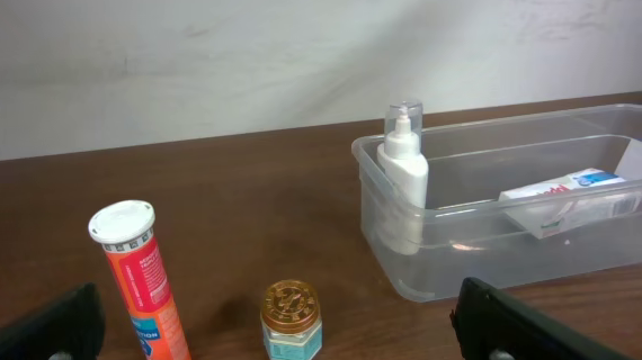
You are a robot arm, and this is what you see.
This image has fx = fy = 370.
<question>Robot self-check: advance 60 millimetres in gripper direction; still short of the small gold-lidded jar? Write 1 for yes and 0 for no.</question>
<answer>1</answer>
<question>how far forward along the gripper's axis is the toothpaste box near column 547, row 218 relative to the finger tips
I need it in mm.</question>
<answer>146</answer>
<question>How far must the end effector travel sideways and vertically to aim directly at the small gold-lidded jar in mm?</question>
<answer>6 to the right, 115 down</answer>
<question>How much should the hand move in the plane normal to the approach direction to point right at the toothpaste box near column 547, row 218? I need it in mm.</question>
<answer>189 to the right, 71 down</answer>
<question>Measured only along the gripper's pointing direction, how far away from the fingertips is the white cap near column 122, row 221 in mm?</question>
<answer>94</answer>
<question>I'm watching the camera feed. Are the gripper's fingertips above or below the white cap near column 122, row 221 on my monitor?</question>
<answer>below</answer>
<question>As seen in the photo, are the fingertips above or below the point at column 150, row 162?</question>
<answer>below</answer>
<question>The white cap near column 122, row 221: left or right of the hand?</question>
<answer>left</answer>
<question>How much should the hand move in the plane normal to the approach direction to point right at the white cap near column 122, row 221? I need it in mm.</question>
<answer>86 to the left, 39 down</answer>
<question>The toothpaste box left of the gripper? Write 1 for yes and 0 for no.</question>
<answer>0</answer>
